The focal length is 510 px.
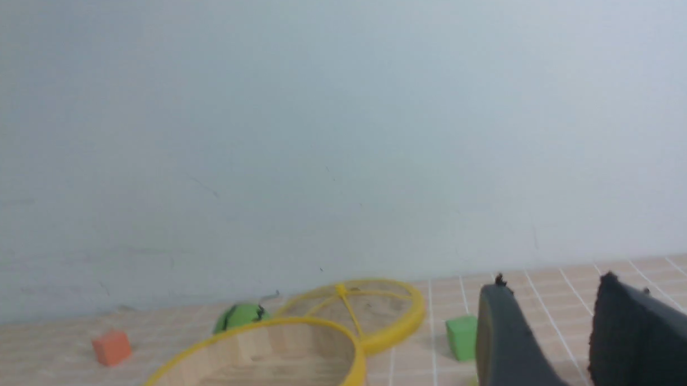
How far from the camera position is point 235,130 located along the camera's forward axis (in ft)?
2.592

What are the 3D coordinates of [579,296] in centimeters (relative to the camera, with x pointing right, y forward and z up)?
(30.7, 65.7, -13.5)

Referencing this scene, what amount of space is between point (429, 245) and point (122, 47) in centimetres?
55.8

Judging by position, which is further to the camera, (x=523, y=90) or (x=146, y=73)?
(x=146, y=73)

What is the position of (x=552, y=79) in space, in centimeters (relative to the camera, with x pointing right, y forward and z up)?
(29.2, 70.9, 15.8)

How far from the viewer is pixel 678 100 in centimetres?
69.4

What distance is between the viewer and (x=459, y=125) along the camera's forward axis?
74.0 centimetres

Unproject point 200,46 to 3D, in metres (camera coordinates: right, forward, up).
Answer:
(-0.213, 0.764, 0.218)

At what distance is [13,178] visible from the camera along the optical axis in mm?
867

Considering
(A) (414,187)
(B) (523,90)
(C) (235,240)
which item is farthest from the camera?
(C) (235,240)

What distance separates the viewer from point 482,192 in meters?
0.759

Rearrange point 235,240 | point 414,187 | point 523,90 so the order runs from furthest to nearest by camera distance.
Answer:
point 235,240
point 414,187
point 523,90

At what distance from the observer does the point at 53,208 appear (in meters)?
0.871

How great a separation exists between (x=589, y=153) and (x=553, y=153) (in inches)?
1.96

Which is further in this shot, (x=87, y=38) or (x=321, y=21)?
(x=87, y=38)

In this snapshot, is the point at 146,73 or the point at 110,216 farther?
the point at 110,216

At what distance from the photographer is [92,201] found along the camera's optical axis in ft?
2.813

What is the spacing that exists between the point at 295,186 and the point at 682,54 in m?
0.574

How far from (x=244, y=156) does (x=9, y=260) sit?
19.07 inches

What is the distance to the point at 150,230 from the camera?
2.810 ft

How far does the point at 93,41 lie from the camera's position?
2.580 ft

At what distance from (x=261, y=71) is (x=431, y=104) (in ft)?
0.839

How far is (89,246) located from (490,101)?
0.700 m
